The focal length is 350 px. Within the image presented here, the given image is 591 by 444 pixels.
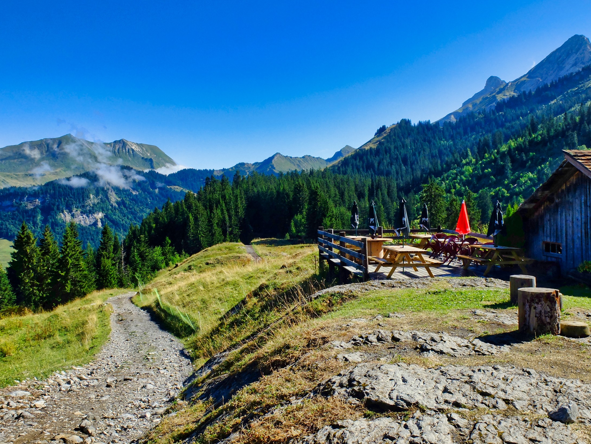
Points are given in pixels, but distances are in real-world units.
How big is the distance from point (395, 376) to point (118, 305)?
31728 mm

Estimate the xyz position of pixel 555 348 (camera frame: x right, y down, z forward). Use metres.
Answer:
(4.21, 2.06, 5.83)

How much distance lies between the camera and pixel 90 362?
46.9 feet

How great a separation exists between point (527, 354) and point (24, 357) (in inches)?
699

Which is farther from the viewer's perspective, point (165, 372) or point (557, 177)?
point (557, 177)

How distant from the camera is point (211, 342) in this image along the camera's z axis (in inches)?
571

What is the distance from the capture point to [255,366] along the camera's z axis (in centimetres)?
752

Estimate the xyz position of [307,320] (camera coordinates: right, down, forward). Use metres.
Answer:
(0.31, 2.68, 9.60)

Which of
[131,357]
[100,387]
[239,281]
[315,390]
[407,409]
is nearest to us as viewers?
[407,409]

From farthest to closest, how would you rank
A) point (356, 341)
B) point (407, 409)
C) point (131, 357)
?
point (131, 357) → point (356, 341) → point (407, 409)

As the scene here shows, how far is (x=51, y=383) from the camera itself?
11.5 meters

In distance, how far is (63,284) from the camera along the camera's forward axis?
1770 inches

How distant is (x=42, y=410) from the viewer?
942 cm

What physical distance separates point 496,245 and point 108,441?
1711 cm

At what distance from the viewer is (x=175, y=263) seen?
226 ft

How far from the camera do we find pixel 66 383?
11639 mm

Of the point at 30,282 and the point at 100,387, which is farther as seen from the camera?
the point at 30,282

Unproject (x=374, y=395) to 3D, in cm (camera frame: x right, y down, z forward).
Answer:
(101, 223, 458)

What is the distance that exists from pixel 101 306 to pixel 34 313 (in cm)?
717

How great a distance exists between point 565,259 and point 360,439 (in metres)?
15.6

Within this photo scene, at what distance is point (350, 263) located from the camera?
14.2 meters

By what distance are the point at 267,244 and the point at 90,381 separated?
182ft

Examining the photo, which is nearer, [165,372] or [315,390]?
[315,390]
